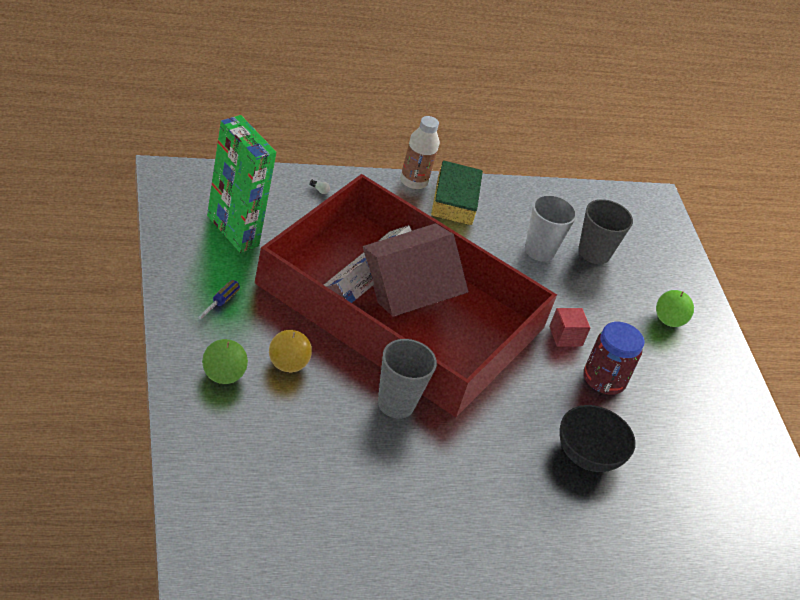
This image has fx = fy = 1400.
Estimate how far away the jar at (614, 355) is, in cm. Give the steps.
Physical size ≈ 11.2 cm
Endpoints: (598, 391), (629, 324)
Apparent size = √((629 − 598)² + (391 − 324)²) = 74 px
Depth = focal length × physical size ÷ apparent size = 1400 × 11.2 ÷ 74 = 211.9 cm
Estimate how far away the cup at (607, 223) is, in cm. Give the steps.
Physical size ≈ 10.6 cm
Endpoints: (599, 263), (612, 201)
Apparent size = √((612 − 599)² + (263 − 201)²) = 63 px
Depth = focal length × physical size ÷ apparent size = 1400 × 10.6 ÷ 63 = 235.6 cm
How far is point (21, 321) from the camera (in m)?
2.827
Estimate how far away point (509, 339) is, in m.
2.065
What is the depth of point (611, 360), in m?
2.078
